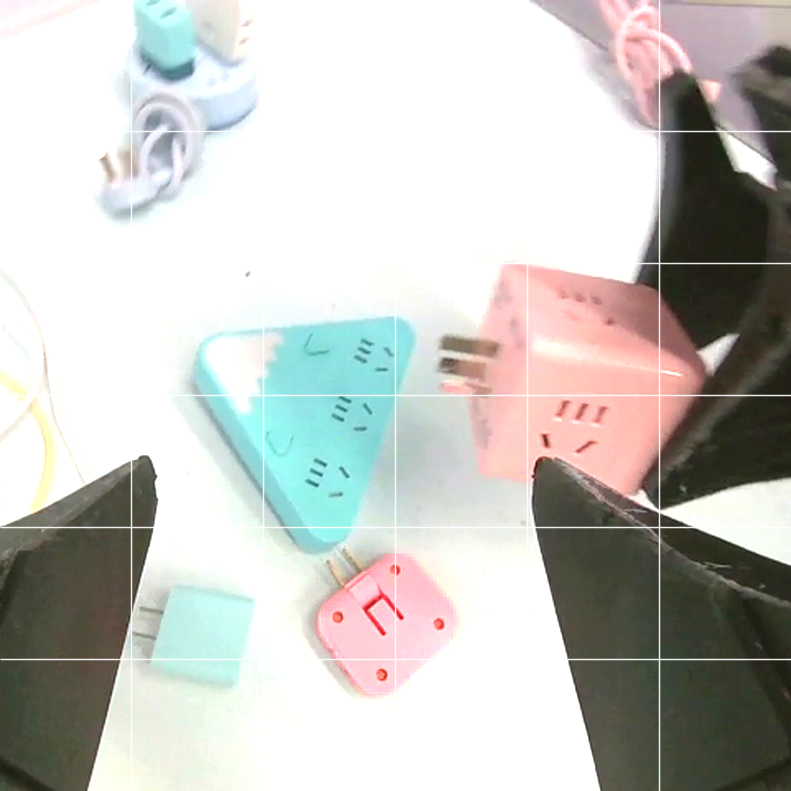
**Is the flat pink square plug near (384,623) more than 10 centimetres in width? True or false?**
False

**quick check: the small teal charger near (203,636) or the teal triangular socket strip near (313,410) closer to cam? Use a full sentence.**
The small teal charger near (203,636) and the teal triangular socket strip near (313,410) differ in depth, and the closer of them is the small teal charger.

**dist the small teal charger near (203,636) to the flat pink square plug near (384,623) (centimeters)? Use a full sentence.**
The actual distance between the small teal charger near (203,636) and the flat pink square plug near (384,623) is close to 9 centimetres.

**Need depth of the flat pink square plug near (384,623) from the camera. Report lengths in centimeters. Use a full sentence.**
In this image, the depth of the flat pink square plug near (384,623) is roughly 34 centimetres.

